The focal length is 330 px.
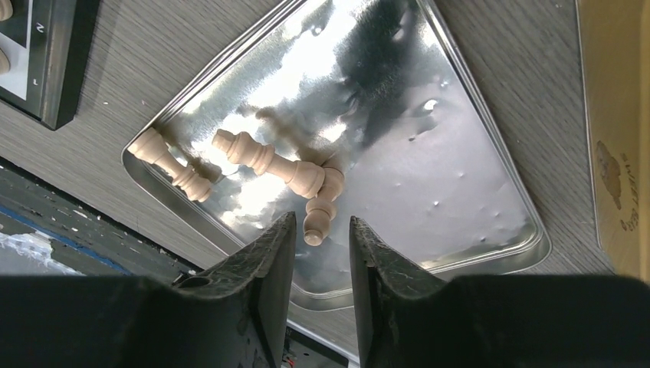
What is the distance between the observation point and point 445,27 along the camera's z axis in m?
0.12

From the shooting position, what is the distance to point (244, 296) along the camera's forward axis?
0.06 meters

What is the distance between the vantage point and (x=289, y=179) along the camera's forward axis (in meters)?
0.16

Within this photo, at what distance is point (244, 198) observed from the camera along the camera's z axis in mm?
206

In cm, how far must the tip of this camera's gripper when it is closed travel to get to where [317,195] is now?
2.2

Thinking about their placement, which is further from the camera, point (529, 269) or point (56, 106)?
point (529, 269)

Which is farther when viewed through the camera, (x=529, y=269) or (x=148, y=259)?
(x=148, y=259)

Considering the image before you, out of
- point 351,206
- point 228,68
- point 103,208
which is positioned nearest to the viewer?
point 228,68

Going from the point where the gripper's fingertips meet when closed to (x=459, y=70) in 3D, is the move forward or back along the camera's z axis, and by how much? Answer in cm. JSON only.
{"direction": "back", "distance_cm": 1.8}

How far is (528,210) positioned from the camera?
0.17 m

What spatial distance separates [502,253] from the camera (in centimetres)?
19.9

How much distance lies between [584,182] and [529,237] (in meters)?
0.04

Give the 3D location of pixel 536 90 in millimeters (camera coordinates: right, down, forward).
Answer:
(85, -38, 134)

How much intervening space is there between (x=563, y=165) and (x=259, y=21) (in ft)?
0.49

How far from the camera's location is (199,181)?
0.617ft

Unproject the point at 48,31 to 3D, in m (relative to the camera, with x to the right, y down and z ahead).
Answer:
(-0.115, -0.064, 0.136)

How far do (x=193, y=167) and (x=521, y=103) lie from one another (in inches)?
6.76

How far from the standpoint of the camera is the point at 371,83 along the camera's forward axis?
0.466 ft

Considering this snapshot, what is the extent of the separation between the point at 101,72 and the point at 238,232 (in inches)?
4.85

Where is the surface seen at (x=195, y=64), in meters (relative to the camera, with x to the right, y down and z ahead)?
(-0.061, -0.056, 0.153)

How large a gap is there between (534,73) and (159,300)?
14.8 centimetres

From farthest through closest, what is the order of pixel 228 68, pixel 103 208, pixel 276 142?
pixel 103 208
pixel 276 142
pixel 228 68

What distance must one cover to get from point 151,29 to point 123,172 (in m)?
0.11

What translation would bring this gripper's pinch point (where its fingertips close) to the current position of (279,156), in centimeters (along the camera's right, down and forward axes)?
(-1.9, -3.0, 0.8)

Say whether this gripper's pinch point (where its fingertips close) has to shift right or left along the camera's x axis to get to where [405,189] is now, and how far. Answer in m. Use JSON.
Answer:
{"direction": "right", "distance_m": 0.046}

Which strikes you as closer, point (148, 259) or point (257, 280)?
point (257, 280)

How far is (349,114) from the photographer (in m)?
0.15
